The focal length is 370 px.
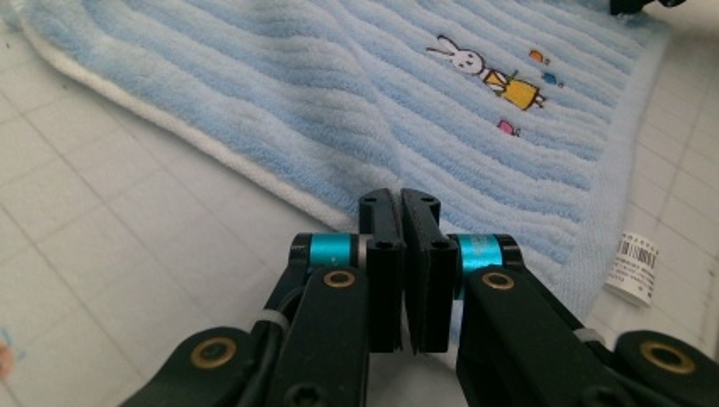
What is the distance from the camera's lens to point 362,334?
56 mm

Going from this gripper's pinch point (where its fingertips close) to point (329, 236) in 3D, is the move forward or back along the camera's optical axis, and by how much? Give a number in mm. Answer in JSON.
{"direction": "back", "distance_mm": 30}

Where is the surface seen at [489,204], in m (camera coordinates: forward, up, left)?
(0.136, 0.000, -0.048)

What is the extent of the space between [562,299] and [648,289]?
36mm

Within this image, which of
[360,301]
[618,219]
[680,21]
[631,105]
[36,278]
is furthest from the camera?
[680,21]

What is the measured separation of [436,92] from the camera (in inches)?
6.48

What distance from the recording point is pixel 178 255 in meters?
0.11

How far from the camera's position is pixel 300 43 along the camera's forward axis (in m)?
0.15

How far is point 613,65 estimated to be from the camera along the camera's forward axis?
20.8 centimetres

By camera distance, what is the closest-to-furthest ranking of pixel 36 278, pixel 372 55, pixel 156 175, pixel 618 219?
pixel 36 278
pixel 156 175
pixel 618 219
pixel 372 55

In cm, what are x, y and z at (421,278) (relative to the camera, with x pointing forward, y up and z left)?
(7.7, -1.6, -1.3)

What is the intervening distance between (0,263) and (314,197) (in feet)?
0.28

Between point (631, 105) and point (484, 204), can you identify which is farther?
point (631, 105)

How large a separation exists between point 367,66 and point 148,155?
95mm

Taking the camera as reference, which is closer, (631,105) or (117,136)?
(117,136)

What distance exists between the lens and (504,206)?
137 mm

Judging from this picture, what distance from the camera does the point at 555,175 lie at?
15.1 cm

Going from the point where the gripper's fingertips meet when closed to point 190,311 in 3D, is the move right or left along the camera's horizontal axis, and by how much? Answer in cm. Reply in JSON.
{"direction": "left", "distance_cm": 5.5}

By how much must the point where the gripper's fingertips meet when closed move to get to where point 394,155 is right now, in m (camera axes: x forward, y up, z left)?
(0.016, 0.024, -0.002)

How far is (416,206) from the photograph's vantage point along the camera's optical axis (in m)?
0.09

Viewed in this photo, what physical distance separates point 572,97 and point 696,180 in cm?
6.5

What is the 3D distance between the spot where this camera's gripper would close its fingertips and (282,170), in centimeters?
4.3

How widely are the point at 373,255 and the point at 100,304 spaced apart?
7.5cm

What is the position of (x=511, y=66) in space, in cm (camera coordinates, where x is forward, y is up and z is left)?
(18.6, 7.0, -7.7)

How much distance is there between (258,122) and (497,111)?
0.10 meters

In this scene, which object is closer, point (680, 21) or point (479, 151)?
point (479, 151)

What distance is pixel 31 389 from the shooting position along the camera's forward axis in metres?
0.08
